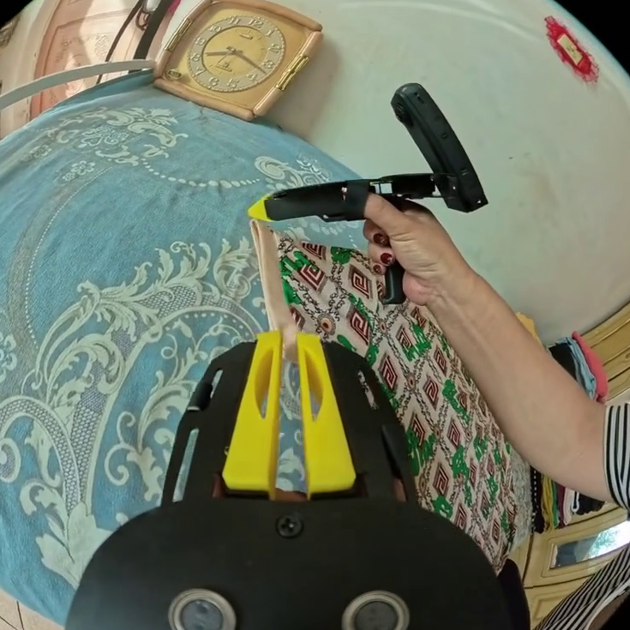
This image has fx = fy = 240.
From where the camera stands, is the spot at pixel [483, 417] or the spot at pixel [400, 386] closer?

The spot at pixel [400, 386]

Out of the spot at pixel [231, 137] and the spot at pixel [136, 241], which one is the farther away?

The spot at pixel [231, 137]

How far off is the spot at pixel [195, 371] from the spot at pixel [400, 386]? Round it.

35 centimetres

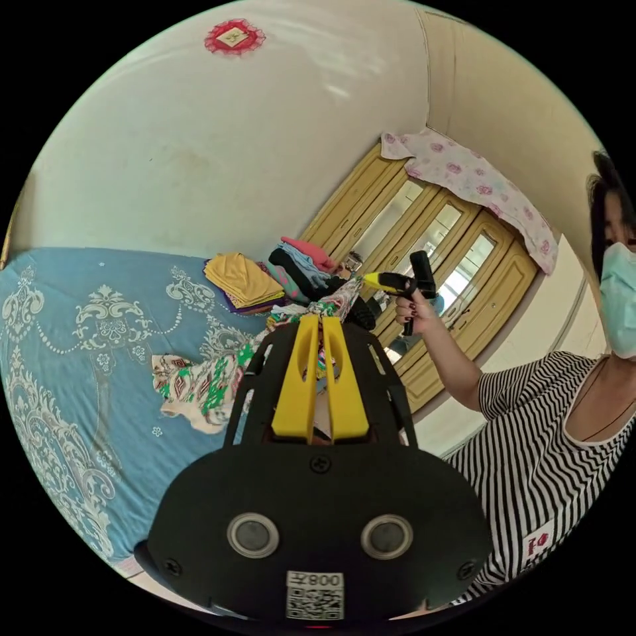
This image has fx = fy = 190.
From where the camera stands, is the spot at pixel [312, 285] or the spot at pixel [163, 314] closer?

The spot at pixel [163, 314]

Out of the spot at pixel [188, 250] and the spot at pixel [327, 201], which one is the farther away?

The spot at pixel [327, 201]

How far off is the spot at pixel [163, 314] from the spot at pixel [327, 201]? Round it.

186 centimetres

